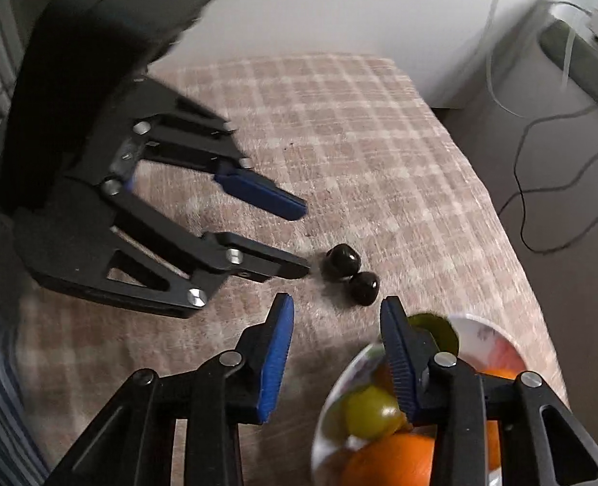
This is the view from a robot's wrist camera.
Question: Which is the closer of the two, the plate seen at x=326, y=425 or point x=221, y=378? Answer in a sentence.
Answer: Checking the plate seen at x=326, y=425 against point x=221, y=378, the one with less depth is point x=221, y=378.

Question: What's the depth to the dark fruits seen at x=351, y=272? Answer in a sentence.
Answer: In camera coordinates, the dark fruits seen at x=351, y=272 has a depth of 0.202 m.

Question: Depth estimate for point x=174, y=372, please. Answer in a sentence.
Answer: Looking through the camera, point x=174, y=372 is about 0.169 m away.

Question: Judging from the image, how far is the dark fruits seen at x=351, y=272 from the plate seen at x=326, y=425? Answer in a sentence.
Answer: The straight-line distance between the dark fruits seen at x=351, y=272 and the plate seen at x=326, y=425 is 0.103 m.

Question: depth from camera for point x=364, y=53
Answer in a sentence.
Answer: Measured from the camera, point x=364, y=53 is 0.373 m away.

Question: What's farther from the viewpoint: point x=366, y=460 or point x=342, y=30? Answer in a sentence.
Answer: Between point x=342, y=30 and point x=366, y=460, the one that lies farther from the camera is point x=342, y=30.

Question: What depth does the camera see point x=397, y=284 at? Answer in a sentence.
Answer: Along the camera's viewing axis, point x=397, y=284 is 0.219 m out.

